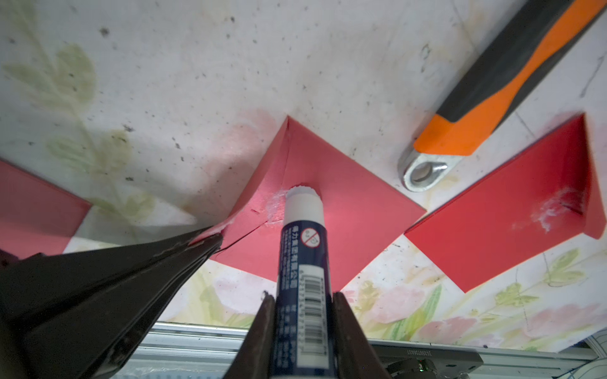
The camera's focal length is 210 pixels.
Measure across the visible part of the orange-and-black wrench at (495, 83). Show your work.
Actual span ~ 2.6 cm
Endpoints: (474, 64), (518, 104)
Span in pixels = sqrt((518 - 474)**2 + (104 - 64)**2) = 59 px
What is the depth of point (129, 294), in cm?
8.9
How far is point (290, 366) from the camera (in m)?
0.062
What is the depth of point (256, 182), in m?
0.119
